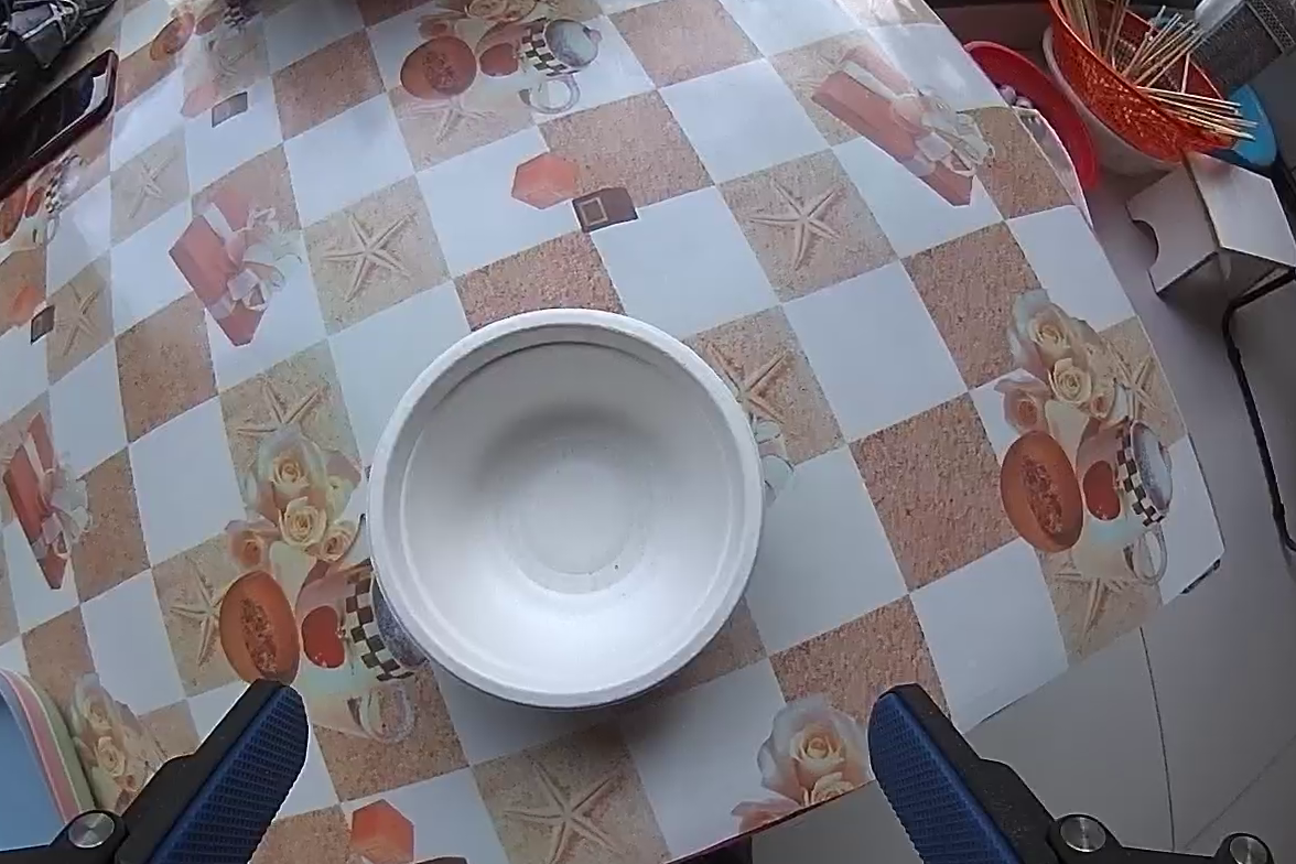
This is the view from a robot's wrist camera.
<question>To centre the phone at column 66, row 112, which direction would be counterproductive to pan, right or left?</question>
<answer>right</answer>
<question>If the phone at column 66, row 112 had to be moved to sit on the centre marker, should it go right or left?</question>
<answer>right</answer>
